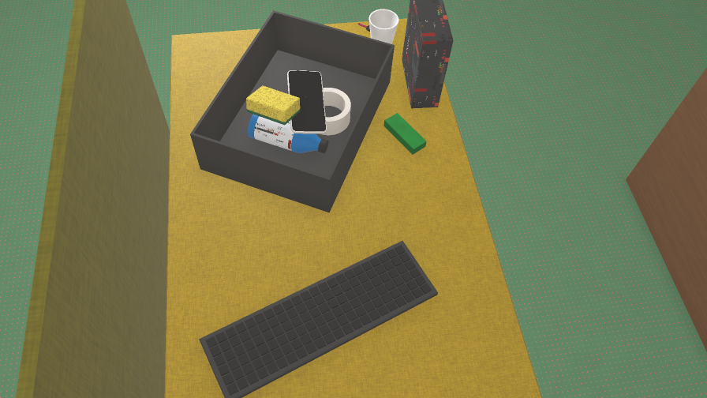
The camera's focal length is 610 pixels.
- which farther the bottle at (284, 136) vs the cup at (383, 22): cup
- the surface at (366, 294) depth (from camera) (m): 1.2
- the phone at (308, 102) camera depth (m): 1.3
